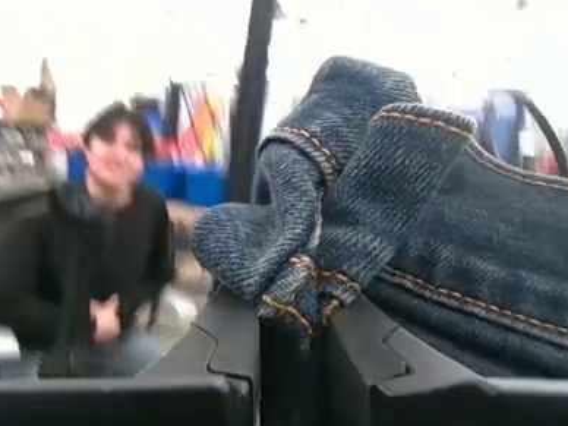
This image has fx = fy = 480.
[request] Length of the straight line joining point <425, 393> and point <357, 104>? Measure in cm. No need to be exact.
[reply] 6
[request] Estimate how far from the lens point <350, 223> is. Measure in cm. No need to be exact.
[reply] 9
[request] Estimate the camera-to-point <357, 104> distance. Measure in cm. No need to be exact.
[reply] 10
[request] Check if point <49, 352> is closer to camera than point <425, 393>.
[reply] nope
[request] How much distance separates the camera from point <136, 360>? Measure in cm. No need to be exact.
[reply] 119
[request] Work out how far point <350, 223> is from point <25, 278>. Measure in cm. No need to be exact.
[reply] 117
